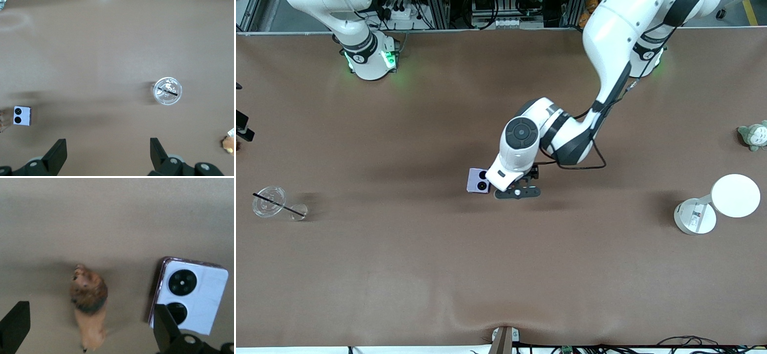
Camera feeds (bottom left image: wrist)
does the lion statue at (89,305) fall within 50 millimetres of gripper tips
yes
